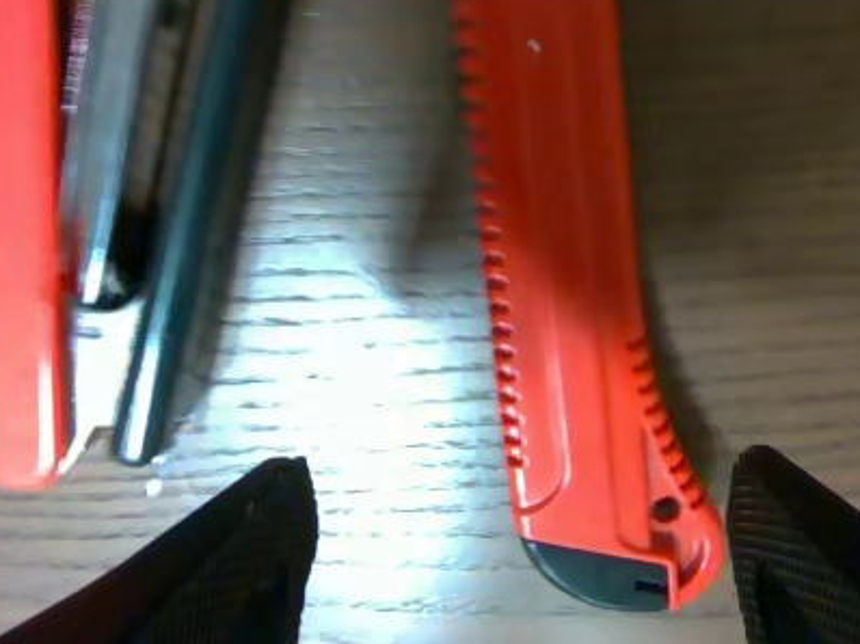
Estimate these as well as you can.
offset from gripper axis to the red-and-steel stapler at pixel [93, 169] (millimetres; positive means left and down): (62, -40)
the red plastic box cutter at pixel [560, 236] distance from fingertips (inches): 1.6
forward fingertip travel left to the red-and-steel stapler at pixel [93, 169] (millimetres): 25
